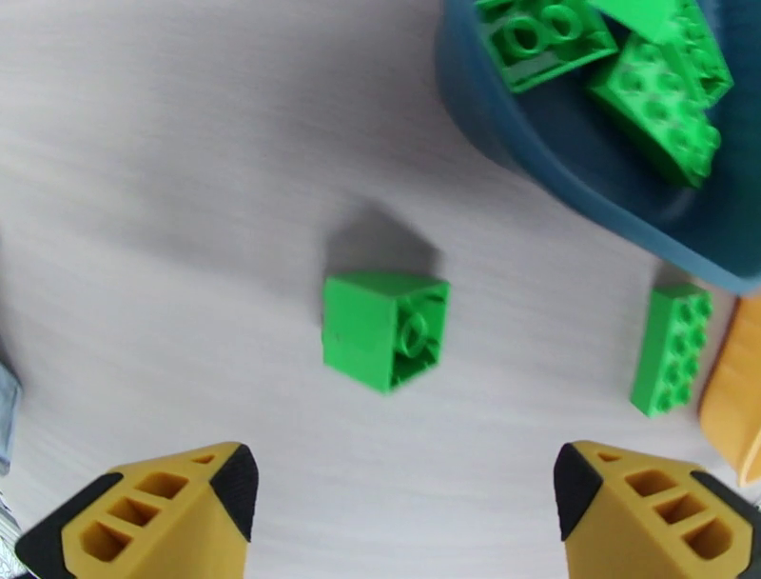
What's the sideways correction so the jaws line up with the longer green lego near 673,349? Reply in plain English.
Roughly 12.9 centimeters right.
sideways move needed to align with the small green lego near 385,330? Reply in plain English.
About 0.4 centimeters left, I think.
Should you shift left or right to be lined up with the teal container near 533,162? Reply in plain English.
I'm going with right.
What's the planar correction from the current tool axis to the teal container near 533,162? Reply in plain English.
Move 2.6 centimeters right and 7.1 centimeters up.
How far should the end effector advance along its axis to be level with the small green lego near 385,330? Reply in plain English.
About 3.8 centimeters.
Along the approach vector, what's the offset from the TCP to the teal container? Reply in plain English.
Estimated 1.9 centimeters.
